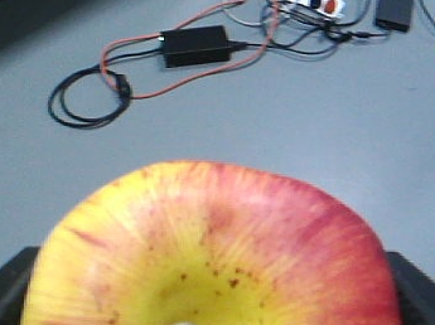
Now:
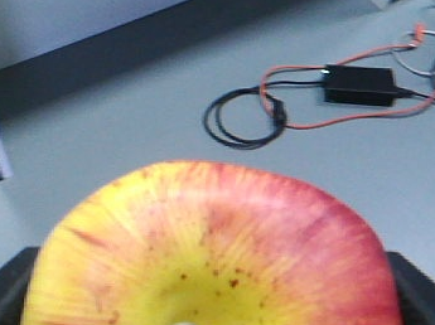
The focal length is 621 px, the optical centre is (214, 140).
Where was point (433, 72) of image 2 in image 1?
[262, 21]
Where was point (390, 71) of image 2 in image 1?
[222, 27]
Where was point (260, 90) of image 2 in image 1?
[101, 67]
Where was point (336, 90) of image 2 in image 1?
[174, 54]
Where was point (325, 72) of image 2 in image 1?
[162, 39]
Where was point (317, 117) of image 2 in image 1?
[160, 84]
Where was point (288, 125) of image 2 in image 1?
[133, 96]
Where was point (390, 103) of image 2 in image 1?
[227, 58]
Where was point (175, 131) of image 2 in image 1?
[21, 124]
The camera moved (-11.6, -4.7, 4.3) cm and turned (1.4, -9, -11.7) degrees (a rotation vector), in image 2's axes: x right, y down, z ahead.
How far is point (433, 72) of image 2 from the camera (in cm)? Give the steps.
In image 1: (262, 21)
Lens distortion: small
Corrected for the turn = (262, 21) rotated by (-1.4, 9, 11.7) degrees = (384, 56)
Disparity in x = 384 - 433 = -49 px
Pixels from centre = 384 - 214 = 170 px
Depth = (focal length * move right - pixels from centre * move ahead) / disparity = (621 * (-11.6) - 170 * 4.3) / (-49) = (-7203.6 - 731) / (-49) = -7934.6 / (-49) = 161.9 cm
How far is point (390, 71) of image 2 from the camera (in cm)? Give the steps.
In image 1: (222, 27)
Lens distortion: small
Corrected for the turn = (222, 27) rotated by (-1.4, 9, 11.7) degrees = (341, 55)
Disparity in x = 341 - 390 = -49 px
Pixels from centre = 341 - 214 = 127 px
Depth = (focal length * move right - pixels from centre * move ahead) / disparity = (621 * (-11.6) - 127 * 4.3) / (-49) = (-7203.6 - 546.1) / (-49) = -7749.7 / (-49) = 158.2 cm
